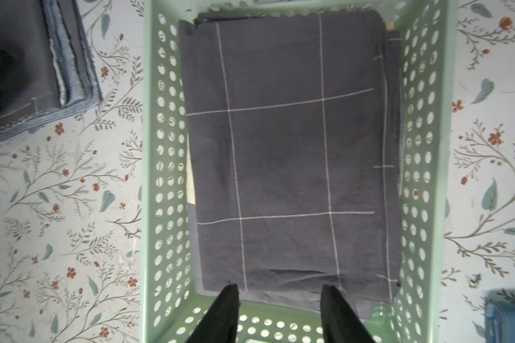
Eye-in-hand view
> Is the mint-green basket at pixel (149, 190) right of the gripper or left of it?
left
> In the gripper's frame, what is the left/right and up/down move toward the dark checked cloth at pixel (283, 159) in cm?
left 0.1 centimetres / up 1.8 centimetres
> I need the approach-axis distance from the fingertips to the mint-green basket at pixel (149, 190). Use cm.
10.3 centimetres
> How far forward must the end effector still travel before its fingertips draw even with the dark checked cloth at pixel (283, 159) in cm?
11.9 centimetres
